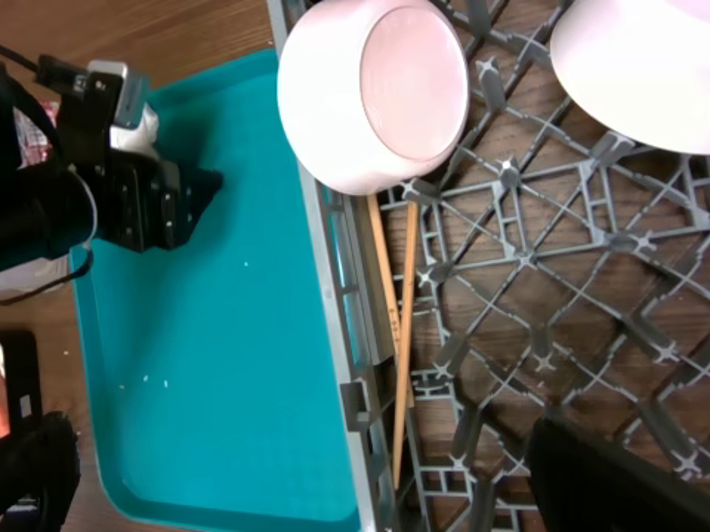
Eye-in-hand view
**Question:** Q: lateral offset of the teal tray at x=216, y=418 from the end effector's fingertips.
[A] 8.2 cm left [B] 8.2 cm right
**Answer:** [A] 8.2 cm left

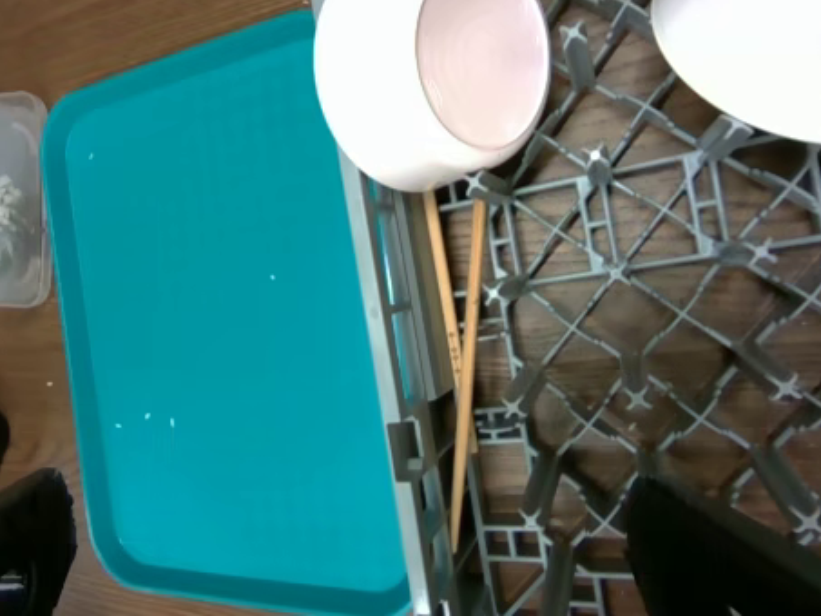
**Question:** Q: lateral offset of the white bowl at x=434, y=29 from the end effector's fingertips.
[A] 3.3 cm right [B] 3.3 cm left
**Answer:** [A] 3.3 cm right

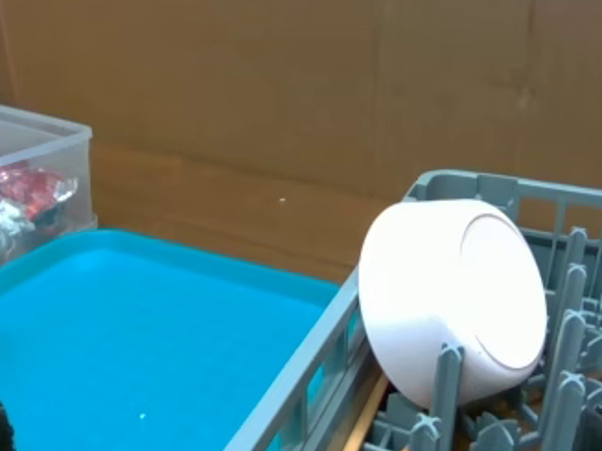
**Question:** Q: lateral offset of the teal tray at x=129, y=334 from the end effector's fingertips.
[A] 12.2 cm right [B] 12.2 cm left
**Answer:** [B] 12.2 cm left

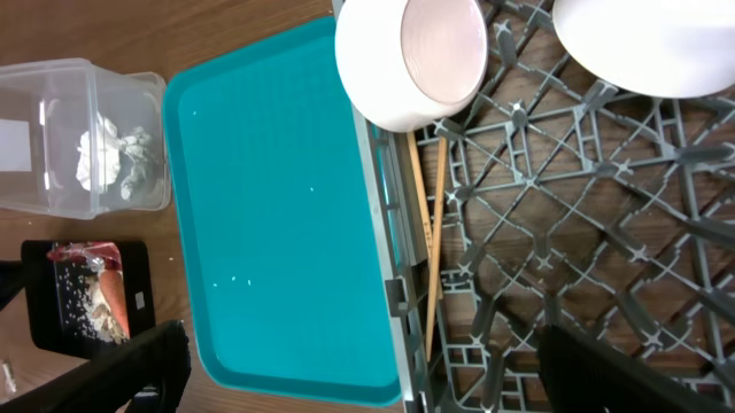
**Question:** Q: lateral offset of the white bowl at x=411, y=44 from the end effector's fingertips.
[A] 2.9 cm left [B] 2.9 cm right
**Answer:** [B] 2.9 cm right

